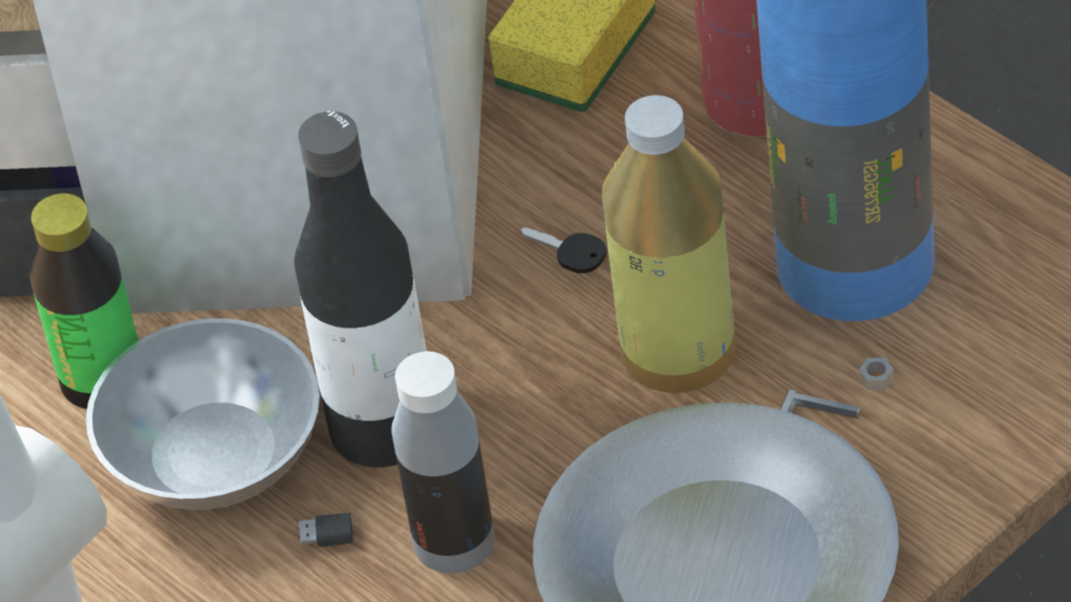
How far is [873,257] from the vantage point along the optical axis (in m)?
2.208

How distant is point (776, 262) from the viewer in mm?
2266

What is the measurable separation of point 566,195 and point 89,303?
0.978ft

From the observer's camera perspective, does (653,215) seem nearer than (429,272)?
Yes

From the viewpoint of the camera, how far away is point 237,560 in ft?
7.137

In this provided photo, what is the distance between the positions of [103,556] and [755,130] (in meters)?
0.453

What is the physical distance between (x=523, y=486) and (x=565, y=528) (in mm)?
51

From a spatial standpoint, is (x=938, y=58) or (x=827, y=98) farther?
(x=938, y=58)

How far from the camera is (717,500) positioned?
2.166 m

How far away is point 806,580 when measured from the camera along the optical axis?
2126mm

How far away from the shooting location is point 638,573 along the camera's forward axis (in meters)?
2.139

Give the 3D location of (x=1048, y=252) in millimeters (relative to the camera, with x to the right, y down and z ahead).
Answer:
(285, -27, 2266)

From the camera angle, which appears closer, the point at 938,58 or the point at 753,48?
the point at 753,48

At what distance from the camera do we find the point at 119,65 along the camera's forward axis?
215.1cm

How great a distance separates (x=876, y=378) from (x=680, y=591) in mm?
173

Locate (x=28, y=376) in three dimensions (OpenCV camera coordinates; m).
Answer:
(-0.283, 0.042, 2.276)

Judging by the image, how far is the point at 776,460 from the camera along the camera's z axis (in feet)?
7.128
